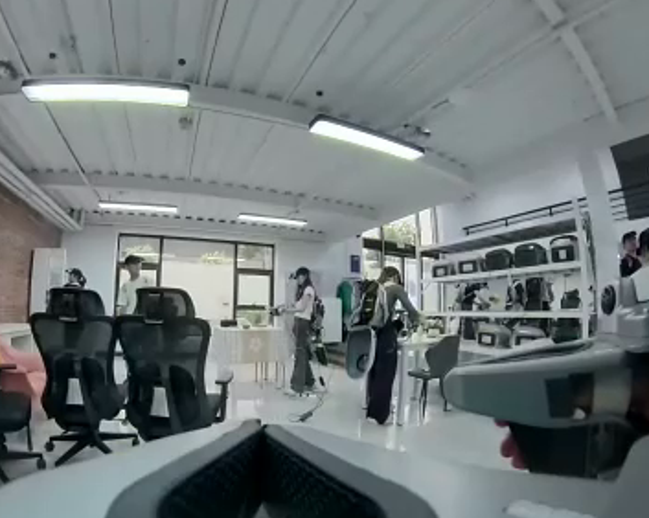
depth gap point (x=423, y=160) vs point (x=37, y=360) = 1.82 metres
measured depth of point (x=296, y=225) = 4.85 metres
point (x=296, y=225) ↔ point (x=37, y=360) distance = 4.16 metres
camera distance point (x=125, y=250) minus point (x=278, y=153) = 0.64 metres
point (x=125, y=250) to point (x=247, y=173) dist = 2.51 metres
